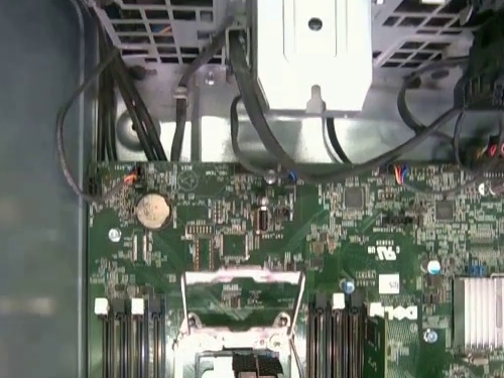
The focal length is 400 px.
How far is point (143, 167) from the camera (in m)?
0.246
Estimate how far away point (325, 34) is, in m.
0.167
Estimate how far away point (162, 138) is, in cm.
26.1
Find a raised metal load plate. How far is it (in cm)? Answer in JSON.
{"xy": [242, 294], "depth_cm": 24.7}
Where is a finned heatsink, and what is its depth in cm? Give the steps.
Location: (494, 312)
Edge pixels: (496, 277), (499, 346)
Apparent span = sqrt((499 - 496)^2 + (346 - 277)^2) = 69 px
True span ≈ 4.3 cm
Depth = focal length * true span / apparent span = 400 * 4.3 / 69 = 24.9 cm
